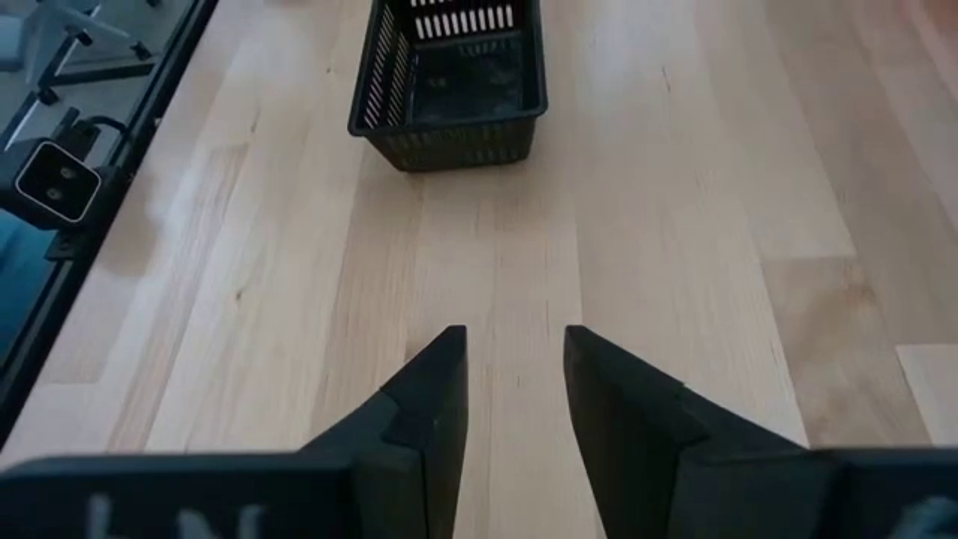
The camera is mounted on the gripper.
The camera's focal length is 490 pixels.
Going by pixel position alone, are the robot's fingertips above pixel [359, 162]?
no
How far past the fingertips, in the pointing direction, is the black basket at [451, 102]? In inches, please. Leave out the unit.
10.3
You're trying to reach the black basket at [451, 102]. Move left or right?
left
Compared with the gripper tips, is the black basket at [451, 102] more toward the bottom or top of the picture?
top
